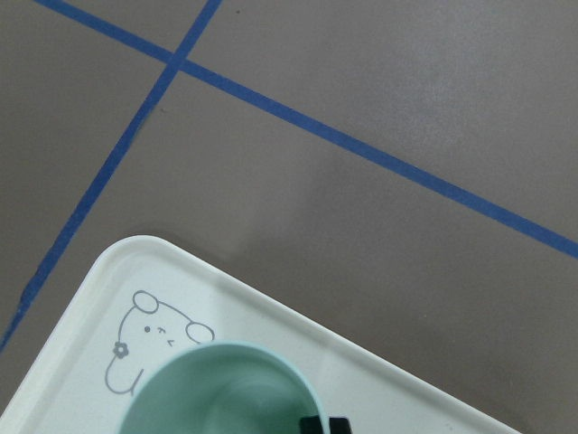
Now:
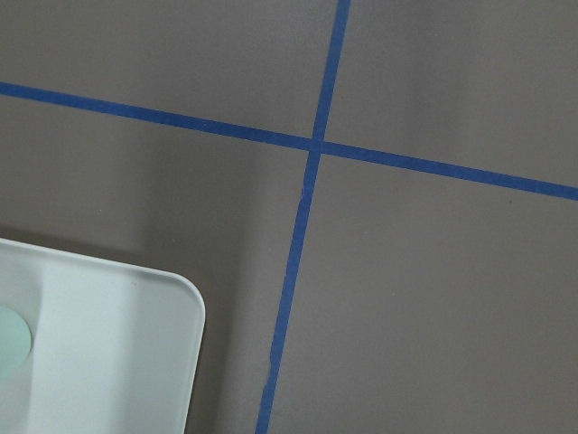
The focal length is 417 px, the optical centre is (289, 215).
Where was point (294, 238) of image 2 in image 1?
out of view
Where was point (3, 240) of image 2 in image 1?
[303, 315]
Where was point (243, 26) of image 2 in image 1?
out of view
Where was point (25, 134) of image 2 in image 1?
[366, 194]
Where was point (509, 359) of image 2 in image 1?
out of view
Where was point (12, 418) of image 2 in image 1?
out of view
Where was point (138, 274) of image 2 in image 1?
[468, 419]
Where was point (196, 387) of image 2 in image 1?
out of view
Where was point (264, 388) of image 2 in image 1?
out of view
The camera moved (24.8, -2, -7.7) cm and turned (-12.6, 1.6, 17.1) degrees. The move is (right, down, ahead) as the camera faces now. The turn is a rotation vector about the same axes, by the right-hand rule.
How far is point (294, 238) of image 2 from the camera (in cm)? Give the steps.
In image 1: out of view, so can't triangulate
Depth ≈ 34.7 cm
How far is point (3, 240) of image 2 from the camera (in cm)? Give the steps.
In image 1: (303, 315)
Lens distortion: small
With the camera's turn undone = (303, 315) rotated by (12.6, -1.6, -17.1) degrees = (306, 216)
Parallax in x = 306 - 3 = 303 px
Pixels from centre = 306 - 289 = 17 px
Depth = (focal length · move right - pixels from centre · move ahead) / parallax = (417 · 24.8 - 17 · (-7.7)) / 303 = (10341.6 - (-130.9)) / 303 = 10472.5 / 303 = 34.6 cm
